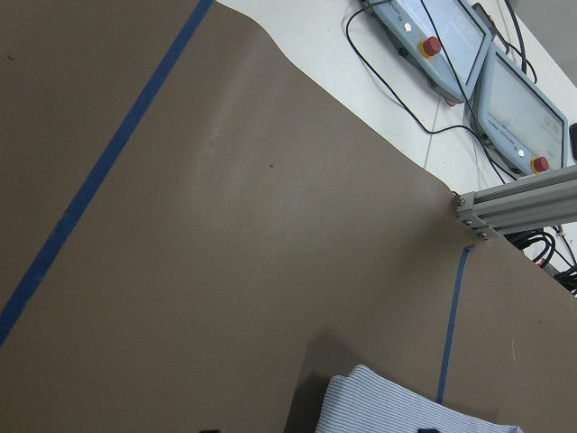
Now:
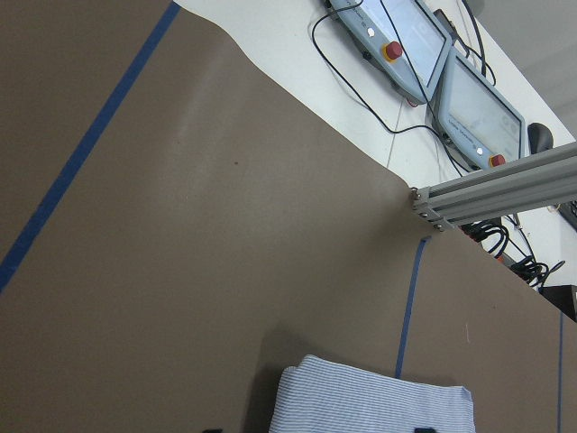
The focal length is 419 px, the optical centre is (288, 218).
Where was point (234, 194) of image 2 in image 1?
[269, 199]
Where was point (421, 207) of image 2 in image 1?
[465, 214]
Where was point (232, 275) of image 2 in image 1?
[266, 287]
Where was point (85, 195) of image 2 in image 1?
[113, 201]
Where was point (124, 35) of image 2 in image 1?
[156, 30]
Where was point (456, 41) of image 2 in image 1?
[495, 36]
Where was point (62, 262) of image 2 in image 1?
[89, 273]
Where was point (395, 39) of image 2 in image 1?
[433, 34]
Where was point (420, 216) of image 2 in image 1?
[464, 223]
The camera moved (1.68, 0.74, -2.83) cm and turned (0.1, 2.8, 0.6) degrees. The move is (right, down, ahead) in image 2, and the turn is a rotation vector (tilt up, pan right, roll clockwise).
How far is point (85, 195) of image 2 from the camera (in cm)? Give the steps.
Match in image 1: (113, 201)
Lens distortion: small
Corrected for the turn = (113, 201) rotated by (-0.1, -2.8, -0.6) degrees = (88, 203)
Disparity in y = 203 - 195 = 8 px, too small to triangulate
Estimated depth ~ 32.5 cm
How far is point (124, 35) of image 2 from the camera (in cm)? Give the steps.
Match in image 1: (156, 30)
Lens distortion: small
Corrected for the turn = (156, 30) rotated by (-0.1, -2.8, -0.6) degrees = (131, 29)
Disparity in x = 131 - 124 = 7 px, too small to triangulate
Estimated depth ~ 37.3 cm
